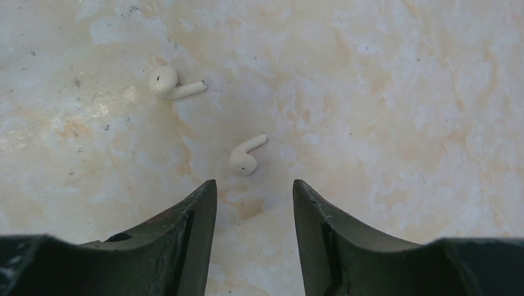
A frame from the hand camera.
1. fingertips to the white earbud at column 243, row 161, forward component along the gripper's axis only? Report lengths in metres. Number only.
0.028
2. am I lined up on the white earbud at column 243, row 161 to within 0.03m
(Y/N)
Y
